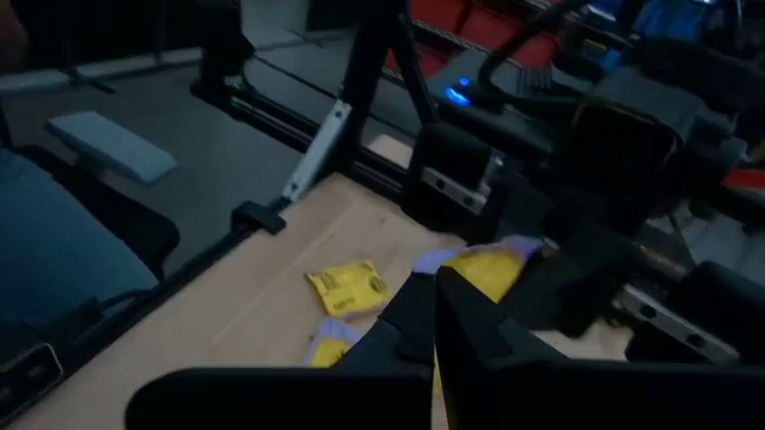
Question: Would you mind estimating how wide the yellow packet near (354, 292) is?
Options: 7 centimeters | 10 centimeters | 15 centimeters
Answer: 7 centimeters

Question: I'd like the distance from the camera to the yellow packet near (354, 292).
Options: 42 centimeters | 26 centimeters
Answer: 42 centimeters

